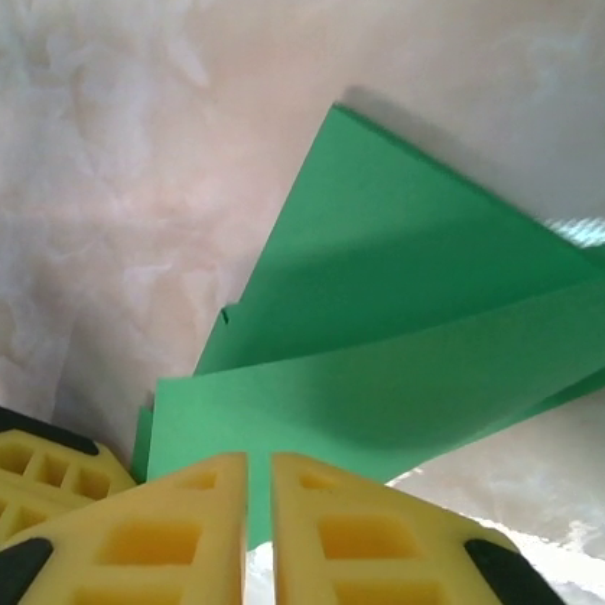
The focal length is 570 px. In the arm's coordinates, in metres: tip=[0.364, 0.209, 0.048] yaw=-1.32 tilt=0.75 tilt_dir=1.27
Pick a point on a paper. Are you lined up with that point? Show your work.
Paper: at (431, 302)
Going straight down, the gripper lands at: (367, 415)
Offset right in the picture ≈ 0.014 m
Offset up in the picture ≈ 0.025 m
Picture right, in the arm's axes = (cos(yaw), sin(yaw)) = (cos(-1.32), sin(-1.32)) = (0.248, -0.969)
Picture up, in the arm's axes = (-sin(yaw), cos(yaw)) = (0.969, 0.248)
Move = offset right × picture right + offset up × picture up = 0.014 × (0.248, -0.969) + 0.025 × (0.969, 0.248) = (0.028, -0.007) m
Target = tip + move = (0.364, 0.209) + (0.028, -0.007) = (0.392, 0.202) m
Distance to move = √(0.028² + (-0.007)²) = 0.029 m
Lined up (within 0.02 m)? 0.029 ≥ 0.02, so no
